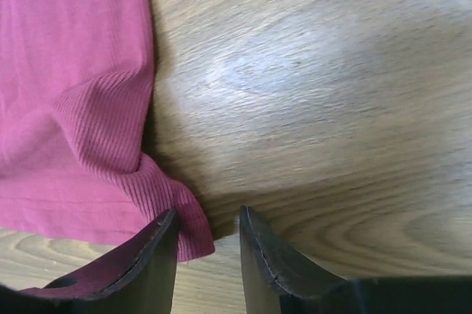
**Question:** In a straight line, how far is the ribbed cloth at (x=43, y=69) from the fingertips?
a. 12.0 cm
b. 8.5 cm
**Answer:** a.

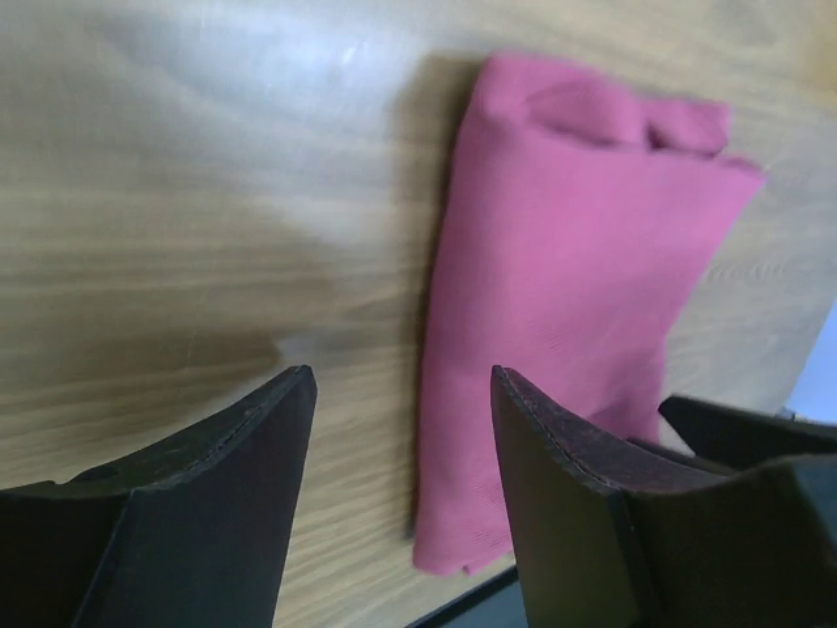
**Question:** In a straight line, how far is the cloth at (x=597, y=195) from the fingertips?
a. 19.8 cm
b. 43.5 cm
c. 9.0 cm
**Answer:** c.

